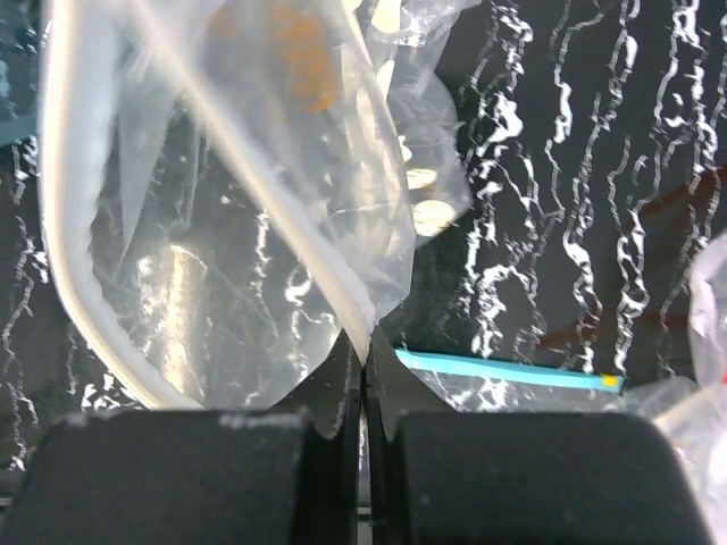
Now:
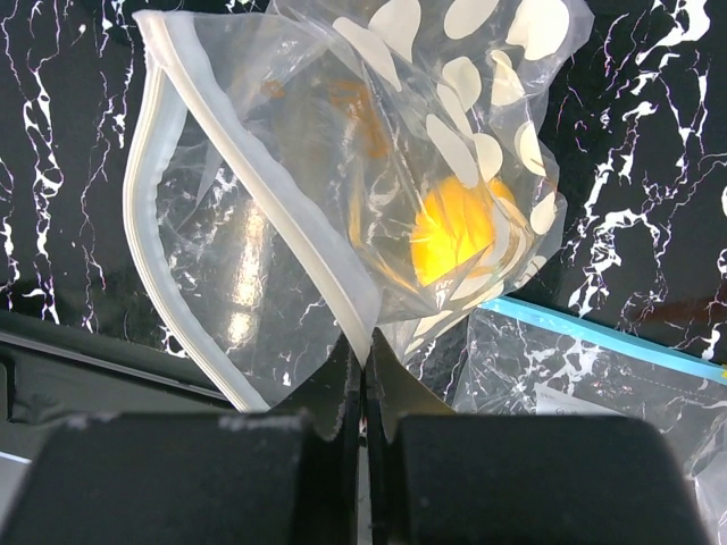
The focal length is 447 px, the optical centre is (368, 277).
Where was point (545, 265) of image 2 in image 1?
[447, 321]
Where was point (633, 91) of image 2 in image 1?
[481, 176]
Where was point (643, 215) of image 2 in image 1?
[512, 267]
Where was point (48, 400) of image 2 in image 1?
out of view
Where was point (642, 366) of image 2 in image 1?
[542, 389]
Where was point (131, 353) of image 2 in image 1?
hidden
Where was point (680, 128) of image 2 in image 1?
[522, 198]
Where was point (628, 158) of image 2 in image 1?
[490, 225]
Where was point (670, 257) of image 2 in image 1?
[540, 296]
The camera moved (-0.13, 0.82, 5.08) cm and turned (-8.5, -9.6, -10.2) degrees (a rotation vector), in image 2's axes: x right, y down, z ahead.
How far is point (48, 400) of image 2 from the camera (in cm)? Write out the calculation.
In image 1: out of view, so can't triangulate
Estimated depth ≈ 43.5 cm
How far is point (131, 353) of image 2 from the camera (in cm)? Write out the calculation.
In image 1: hidden, so can't triangulate
Estimated depth ≈ 41.5 cm
